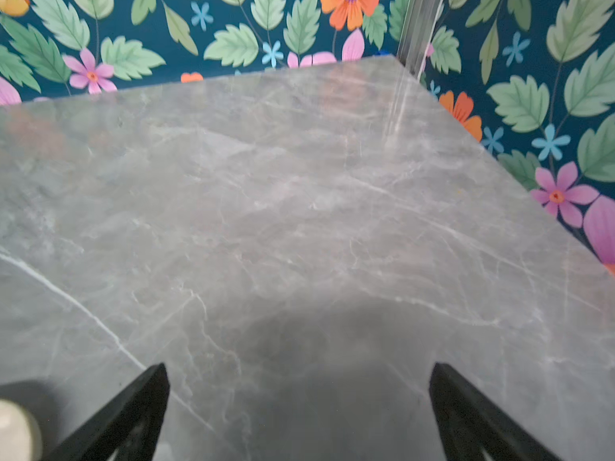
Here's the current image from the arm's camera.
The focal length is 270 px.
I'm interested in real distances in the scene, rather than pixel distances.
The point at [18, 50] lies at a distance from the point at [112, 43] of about 11.3 centimeters.
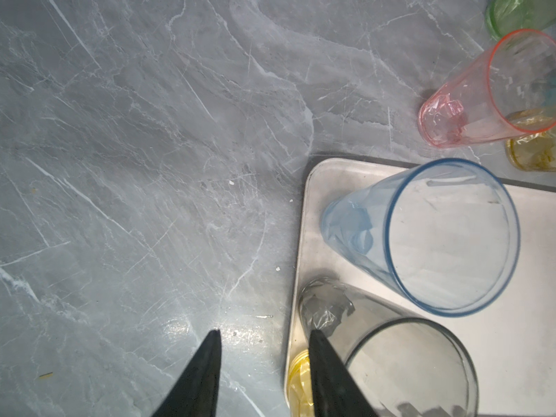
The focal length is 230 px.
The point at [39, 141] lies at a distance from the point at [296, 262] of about 29.5 centimeters.
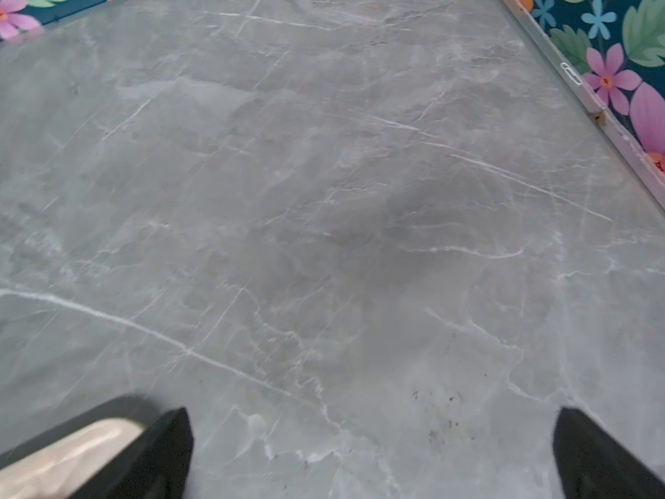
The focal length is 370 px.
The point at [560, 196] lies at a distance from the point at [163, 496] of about 26.8 centimeters.
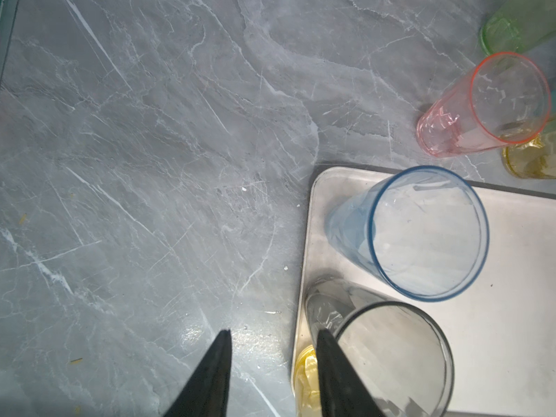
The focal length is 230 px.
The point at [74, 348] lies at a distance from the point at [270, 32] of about 42.7 centimeters.
